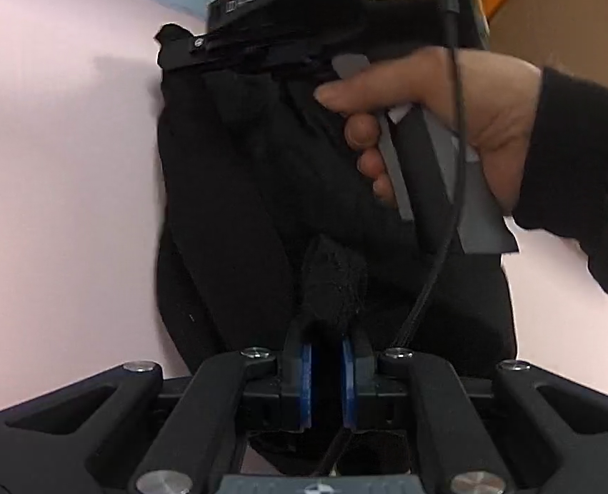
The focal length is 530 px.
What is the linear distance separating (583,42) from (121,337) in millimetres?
569

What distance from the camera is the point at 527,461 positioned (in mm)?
74

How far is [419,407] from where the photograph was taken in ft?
0.279

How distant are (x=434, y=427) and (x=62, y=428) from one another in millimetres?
60

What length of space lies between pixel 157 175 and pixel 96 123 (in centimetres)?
5.5

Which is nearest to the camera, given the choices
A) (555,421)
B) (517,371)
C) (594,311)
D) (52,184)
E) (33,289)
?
(555,421)

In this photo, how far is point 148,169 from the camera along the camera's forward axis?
0.331 m

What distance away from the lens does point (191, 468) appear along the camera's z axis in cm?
6.7

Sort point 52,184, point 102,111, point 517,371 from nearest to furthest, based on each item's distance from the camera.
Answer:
1. point 517,371
2. point 52,184
3. point 102,111

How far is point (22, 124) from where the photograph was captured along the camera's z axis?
11.36 inches

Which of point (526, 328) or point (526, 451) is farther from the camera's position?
point (526, 328)

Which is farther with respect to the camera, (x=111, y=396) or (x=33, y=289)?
(x=33, y=289)

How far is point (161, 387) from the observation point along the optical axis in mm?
97

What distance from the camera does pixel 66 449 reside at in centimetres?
6.7

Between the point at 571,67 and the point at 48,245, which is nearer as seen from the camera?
the point at 48,245

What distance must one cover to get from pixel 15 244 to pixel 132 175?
98 mm

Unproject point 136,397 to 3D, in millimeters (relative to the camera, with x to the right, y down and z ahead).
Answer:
(-28, 26, 85)

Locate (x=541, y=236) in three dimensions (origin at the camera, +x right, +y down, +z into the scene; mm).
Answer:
(317, -10, 671)

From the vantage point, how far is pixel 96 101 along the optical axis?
0.342 meters

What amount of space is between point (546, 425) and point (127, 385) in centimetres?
7.0

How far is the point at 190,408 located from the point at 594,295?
2.286 feet

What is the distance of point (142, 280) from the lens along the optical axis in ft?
0.903

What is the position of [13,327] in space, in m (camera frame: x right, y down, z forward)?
(-0.129, 0.038, 0.214)
